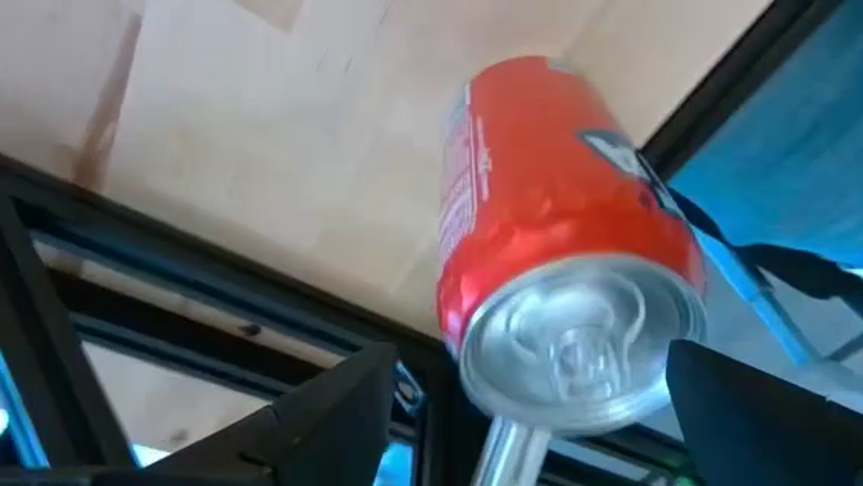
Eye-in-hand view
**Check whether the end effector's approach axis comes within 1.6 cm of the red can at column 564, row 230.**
No

